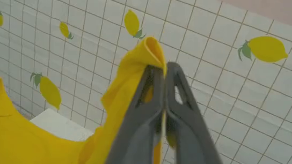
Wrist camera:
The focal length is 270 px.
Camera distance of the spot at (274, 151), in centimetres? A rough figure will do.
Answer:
56 centimetres.
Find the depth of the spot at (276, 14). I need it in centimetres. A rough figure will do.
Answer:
45 centimetres.
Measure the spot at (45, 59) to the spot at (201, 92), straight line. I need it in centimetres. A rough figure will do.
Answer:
44 centimetres.
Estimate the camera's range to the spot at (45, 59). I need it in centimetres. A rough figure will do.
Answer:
74 centimetres.
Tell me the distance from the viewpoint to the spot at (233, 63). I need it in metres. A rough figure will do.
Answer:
0.52 metres.
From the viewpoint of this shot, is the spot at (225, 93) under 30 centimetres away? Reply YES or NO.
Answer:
NO.
